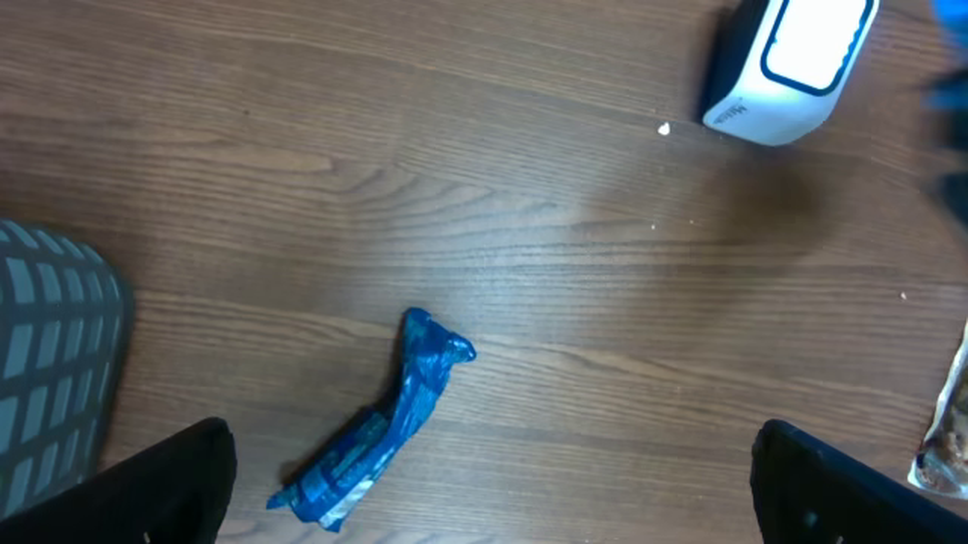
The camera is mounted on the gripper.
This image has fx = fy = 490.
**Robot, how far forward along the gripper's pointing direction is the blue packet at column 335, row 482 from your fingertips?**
Around 0.170 m to go.

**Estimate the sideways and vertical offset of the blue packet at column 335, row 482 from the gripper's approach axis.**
Move the gripper 0.106 m left and 0.208 m down.

